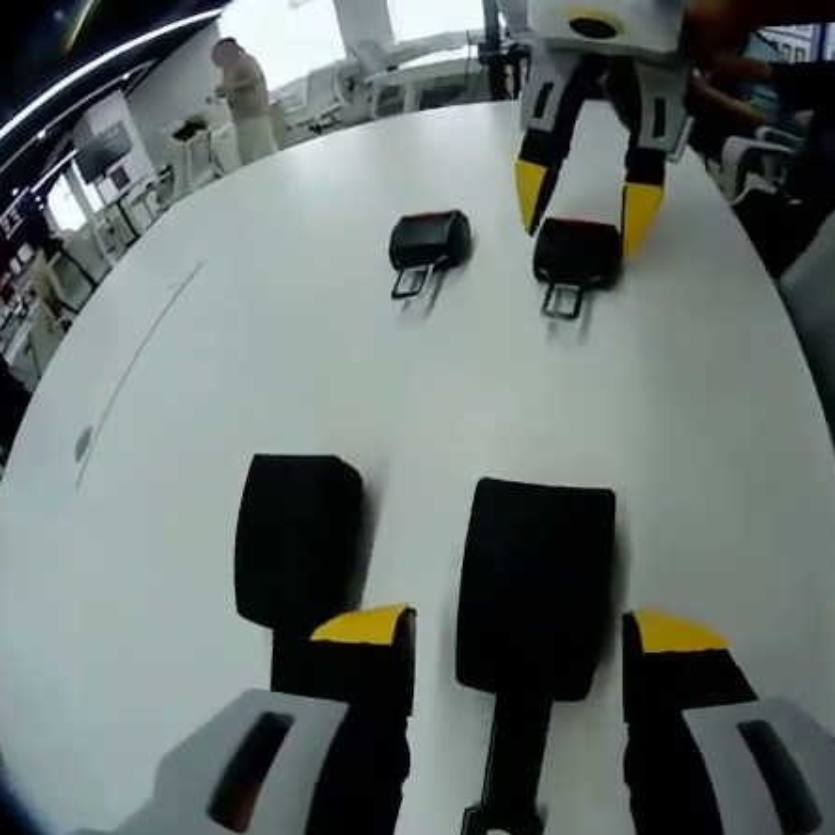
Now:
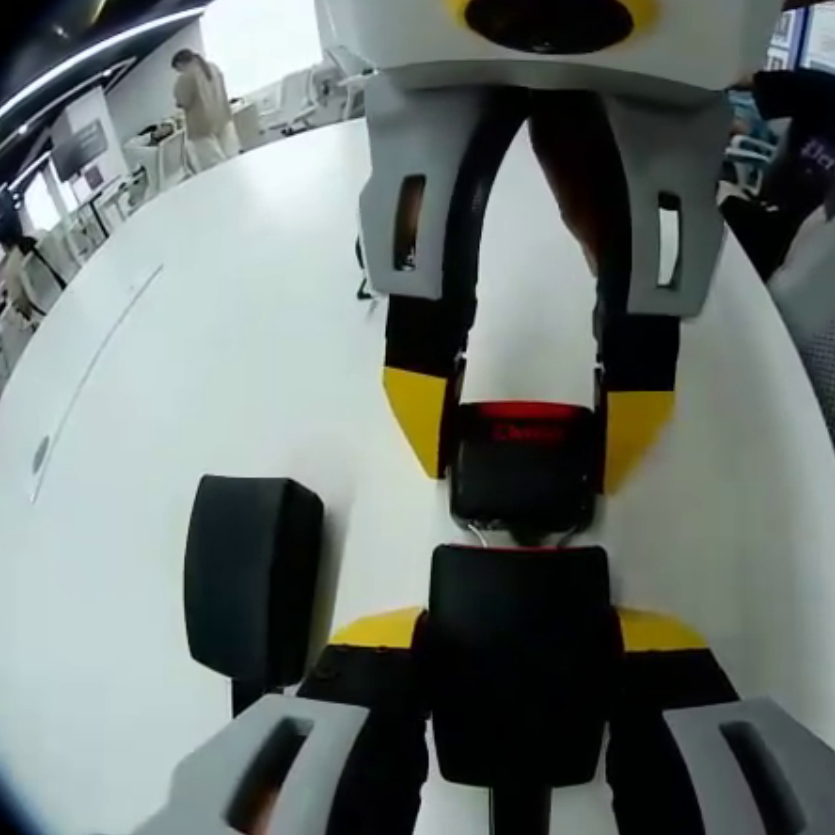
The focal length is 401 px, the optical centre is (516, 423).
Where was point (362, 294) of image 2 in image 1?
[395, 293]
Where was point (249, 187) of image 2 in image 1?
[284, 183]
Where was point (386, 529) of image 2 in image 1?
[417, 501]
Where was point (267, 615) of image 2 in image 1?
[310, 574]
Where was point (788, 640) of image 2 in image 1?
[778, 616]
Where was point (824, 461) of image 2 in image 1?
[822, 450]
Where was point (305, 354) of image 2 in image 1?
[344, 347]
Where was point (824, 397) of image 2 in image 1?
[829, 390]
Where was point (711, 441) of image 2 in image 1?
[712, 428]
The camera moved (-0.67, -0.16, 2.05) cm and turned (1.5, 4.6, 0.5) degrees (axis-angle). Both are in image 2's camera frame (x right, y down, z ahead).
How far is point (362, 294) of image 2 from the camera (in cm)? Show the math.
Match in image 1: (395, 293)
Lens distortion: too large to triangulate
Estimated depth ~ 21.8 cm
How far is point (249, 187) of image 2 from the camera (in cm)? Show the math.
Match in image 1: (284, 183)
Lens distortion: too large to triangulate
Estimated depth ~ 37.8 cm
